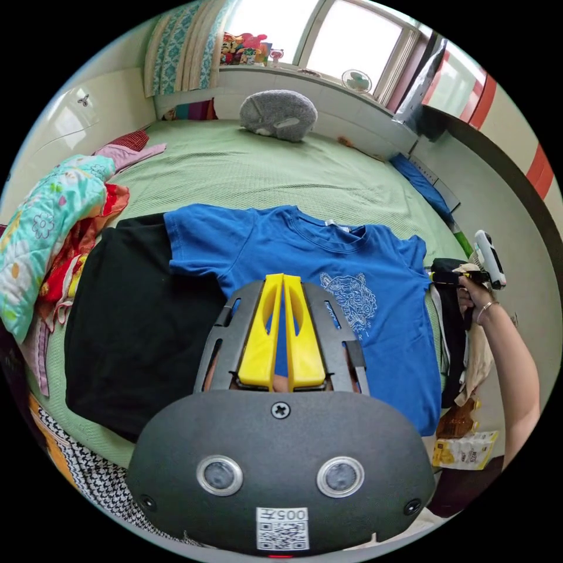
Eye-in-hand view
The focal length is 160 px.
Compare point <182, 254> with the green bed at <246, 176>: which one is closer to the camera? Point <182, 254> is closer.
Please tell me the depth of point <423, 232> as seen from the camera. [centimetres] Somewhere near 64.5 centimetres.
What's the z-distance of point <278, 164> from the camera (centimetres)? I'd estimate 62.5 centimetres.
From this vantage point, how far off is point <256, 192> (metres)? Depth: 0.473 metres.
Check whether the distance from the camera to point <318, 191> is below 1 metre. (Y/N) Y
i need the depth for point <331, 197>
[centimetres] I'd estimate 56.3 centimetres.
